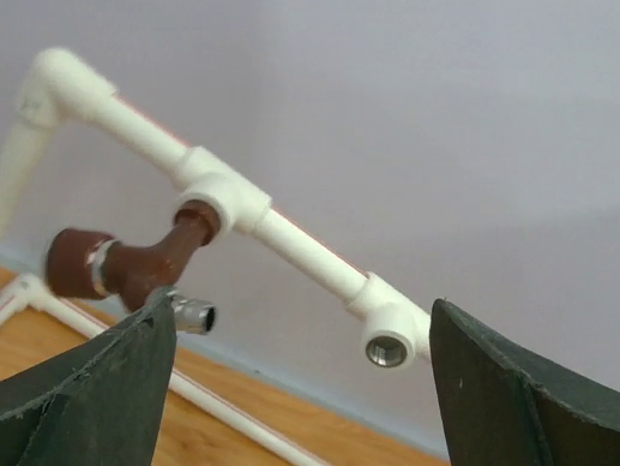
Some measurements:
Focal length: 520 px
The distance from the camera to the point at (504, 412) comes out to 0.093m.
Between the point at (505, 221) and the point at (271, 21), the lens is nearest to the point at (271, 21).
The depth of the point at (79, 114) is 0.325m.
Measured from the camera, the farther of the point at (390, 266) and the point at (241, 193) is the point at (390, 266).
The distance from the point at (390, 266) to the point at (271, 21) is 0.364m.
